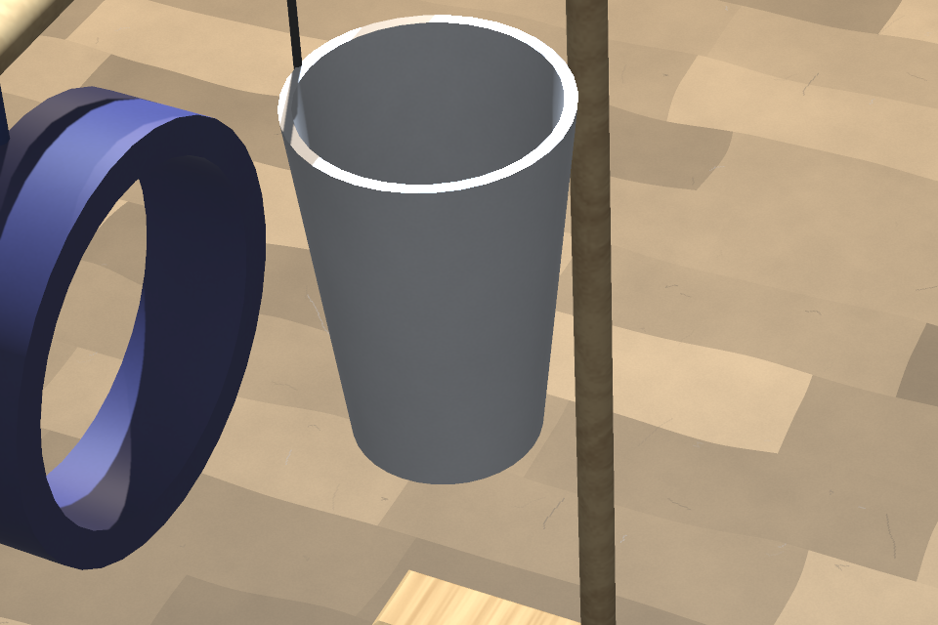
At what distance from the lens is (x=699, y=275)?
116.6 centimetres

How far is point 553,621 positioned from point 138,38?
1.378ft

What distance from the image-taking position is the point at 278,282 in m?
1.173

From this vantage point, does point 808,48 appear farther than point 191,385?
Yes

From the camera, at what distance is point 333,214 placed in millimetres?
632

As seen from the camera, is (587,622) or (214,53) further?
(214,53)

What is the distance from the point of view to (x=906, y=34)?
1287mm

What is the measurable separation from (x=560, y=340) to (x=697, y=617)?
0.158 m

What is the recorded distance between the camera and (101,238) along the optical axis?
3.937ft

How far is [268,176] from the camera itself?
1.228 meters

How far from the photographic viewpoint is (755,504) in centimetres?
106.5

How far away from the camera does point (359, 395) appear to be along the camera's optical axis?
676mm

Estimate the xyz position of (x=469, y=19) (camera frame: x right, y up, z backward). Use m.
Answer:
(0.000, 0.067, -0.665)

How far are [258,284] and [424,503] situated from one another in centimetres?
47.5

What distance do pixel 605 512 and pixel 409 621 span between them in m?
0.105

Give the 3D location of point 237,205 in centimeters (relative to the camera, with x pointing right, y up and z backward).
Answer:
(-4.7, 2.2, -58.7)

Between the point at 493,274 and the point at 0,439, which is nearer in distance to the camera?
the point at 0,439
